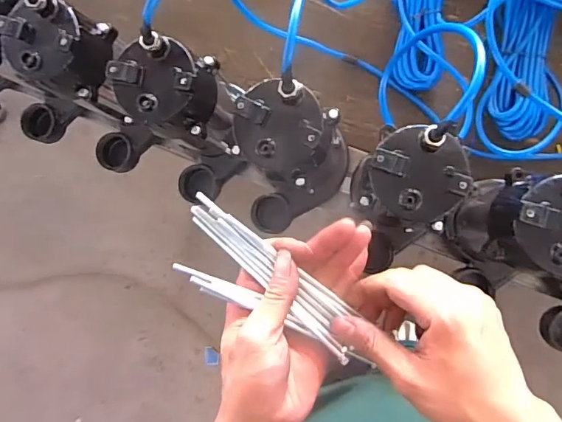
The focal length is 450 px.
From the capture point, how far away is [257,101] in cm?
41.5

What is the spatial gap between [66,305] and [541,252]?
1705 millimetres

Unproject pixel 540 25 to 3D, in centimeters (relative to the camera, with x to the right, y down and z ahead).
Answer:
(32.6, -23.2, 56.6)

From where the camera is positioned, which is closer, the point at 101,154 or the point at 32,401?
the point at 101,154

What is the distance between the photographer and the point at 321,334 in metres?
0.326

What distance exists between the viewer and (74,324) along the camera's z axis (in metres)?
1.700

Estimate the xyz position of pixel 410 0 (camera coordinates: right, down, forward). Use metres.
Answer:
(0.165, -0.269, 0.577)

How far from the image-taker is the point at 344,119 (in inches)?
25.51

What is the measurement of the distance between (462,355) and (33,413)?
5.908 feet

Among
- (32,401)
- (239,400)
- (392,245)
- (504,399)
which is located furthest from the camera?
(32,401)

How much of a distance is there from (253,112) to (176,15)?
346mm

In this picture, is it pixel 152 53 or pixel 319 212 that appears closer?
pixel 152 53

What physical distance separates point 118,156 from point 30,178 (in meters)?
1.213

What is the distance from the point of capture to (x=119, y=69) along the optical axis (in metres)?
0.430

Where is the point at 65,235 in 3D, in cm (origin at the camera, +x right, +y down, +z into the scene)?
(-80.1, 9.2, 167.7)

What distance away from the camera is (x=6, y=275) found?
1.710 meters

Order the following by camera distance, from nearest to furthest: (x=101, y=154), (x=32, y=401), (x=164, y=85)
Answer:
(x=164, y=85) < (x=101, y=154) < (x=32, y=401)

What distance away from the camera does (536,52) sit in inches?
22.43

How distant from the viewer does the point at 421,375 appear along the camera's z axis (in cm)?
28.5

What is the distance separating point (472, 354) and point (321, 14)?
0.519m

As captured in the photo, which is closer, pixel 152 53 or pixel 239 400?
pixel 239 400

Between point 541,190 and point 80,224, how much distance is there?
60.99 inches

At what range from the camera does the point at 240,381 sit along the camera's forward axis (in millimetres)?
298
